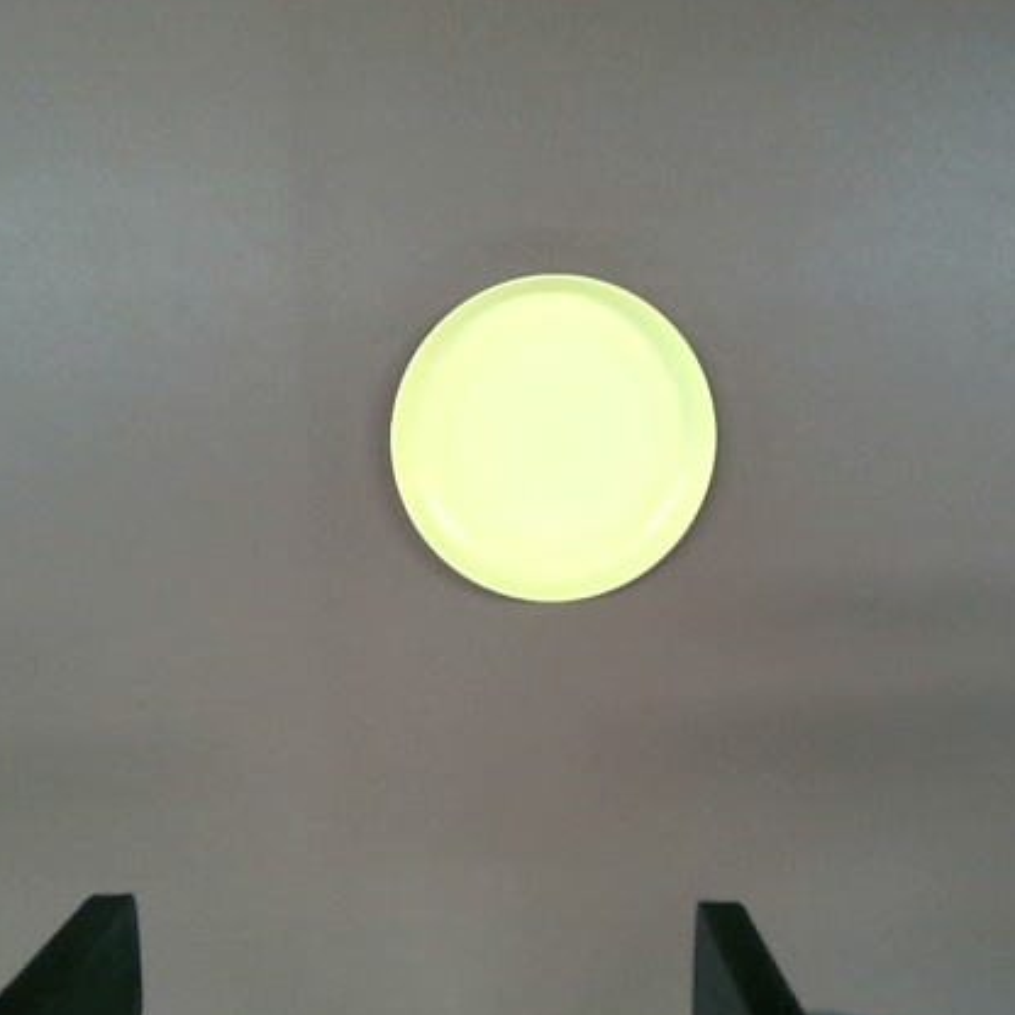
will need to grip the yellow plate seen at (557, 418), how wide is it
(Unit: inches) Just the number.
7.2
